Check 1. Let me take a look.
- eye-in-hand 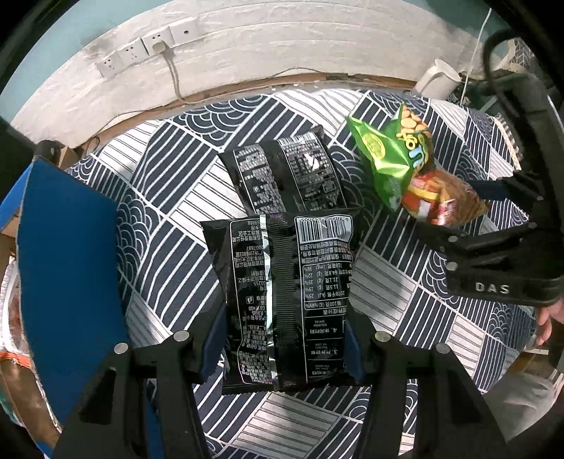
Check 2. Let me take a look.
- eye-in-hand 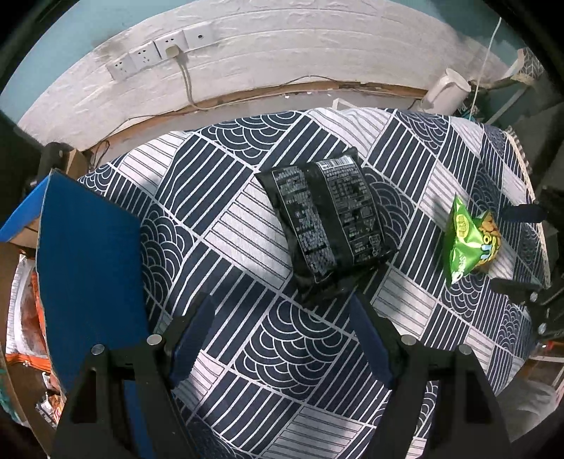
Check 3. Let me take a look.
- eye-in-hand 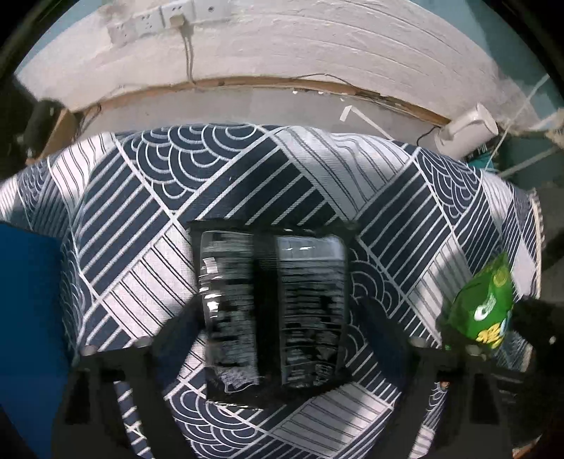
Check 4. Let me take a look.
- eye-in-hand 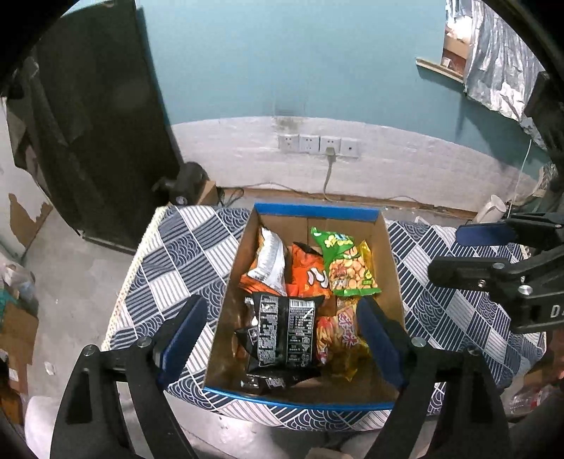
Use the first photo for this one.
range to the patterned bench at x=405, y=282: 7 inches
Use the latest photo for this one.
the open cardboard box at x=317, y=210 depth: 14 inches
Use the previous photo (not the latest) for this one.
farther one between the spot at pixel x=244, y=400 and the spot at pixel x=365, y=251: the spot at pixel x=365, y=251
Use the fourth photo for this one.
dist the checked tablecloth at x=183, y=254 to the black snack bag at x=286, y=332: 12 inches
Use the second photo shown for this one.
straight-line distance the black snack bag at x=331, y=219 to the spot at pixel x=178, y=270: 5 inches
